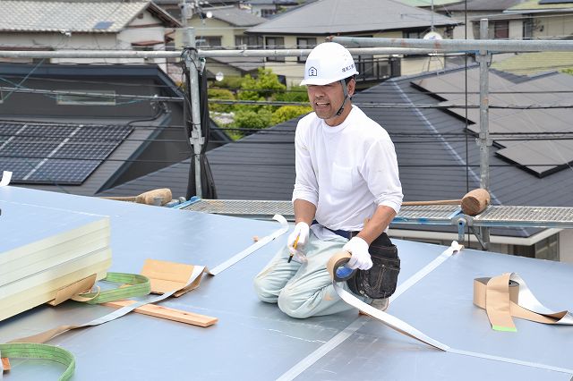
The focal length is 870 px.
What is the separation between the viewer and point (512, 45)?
15.3ft

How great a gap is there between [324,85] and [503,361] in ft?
4.27

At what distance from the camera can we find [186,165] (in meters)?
11.8

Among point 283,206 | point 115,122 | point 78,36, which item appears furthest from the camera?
point 78,36

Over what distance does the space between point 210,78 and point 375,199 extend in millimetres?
26316

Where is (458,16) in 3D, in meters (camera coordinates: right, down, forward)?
(6.55, -6.61, 33.09)

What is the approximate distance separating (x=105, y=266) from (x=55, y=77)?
1519 centimetres

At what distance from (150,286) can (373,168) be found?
1.21 meters

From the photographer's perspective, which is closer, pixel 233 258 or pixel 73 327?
pixel 73 327

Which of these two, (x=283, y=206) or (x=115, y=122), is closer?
(x=283, y=206)

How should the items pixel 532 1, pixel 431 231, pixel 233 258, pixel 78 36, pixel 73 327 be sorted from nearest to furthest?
pixel 73 327
pixel 233 258
pixel 431 231
pixel 78 36
pixel 532 1

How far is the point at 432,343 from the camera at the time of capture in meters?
3.30

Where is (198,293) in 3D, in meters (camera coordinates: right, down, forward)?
(-0.41, 0.48, 4.03)

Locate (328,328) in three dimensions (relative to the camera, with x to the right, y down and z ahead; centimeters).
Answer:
(17, 56, 356)

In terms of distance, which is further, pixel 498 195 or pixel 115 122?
pixel 115 122

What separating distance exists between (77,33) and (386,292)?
25.2 meters

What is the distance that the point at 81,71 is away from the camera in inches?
728

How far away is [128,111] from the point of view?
18203 mm

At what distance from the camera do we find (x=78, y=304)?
392 centimetres

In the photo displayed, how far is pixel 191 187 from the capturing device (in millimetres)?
6582

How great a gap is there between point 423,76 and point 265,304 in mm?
9565

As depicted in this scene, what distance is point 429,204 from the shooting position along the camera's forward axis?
5738 millimetres

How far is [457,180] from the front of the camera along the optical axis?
9.76 meters
